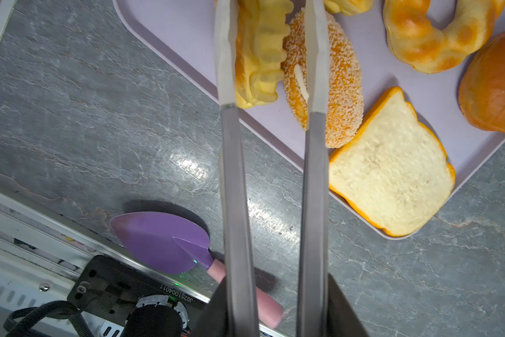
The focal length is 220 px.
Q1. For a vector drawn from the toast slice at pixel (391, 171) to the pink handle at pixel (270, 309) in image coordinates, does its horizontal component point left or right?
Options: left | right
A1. left

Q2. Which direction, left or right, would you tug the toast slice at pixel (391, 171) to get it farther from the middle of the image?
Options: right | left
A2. right

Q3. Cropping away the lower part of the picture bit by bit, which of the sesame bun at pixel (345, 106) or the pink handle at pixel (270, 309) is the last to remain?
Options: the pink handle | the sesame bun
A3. the sesame bun

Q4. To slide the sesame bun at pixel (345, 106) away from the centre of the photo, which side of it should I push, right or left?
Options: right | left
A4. left

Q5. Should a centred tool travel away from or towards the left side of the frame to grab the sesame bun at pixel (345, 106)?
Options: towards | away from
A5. away from

